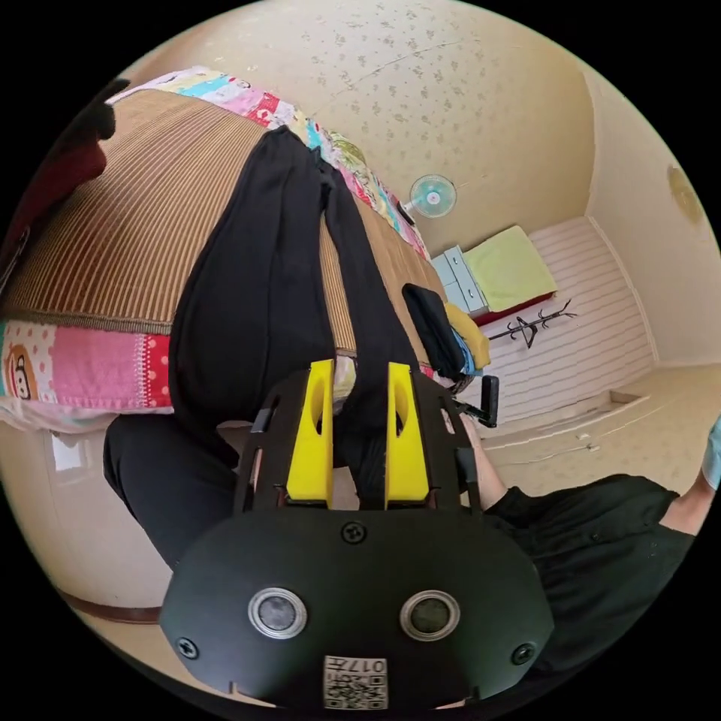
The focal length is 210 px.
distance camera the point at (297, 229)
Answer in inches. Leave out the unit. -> 14.2
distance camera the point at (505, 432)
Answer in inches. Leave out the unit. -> 88.9
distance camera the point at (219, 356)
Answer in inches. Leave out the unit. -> 8.3
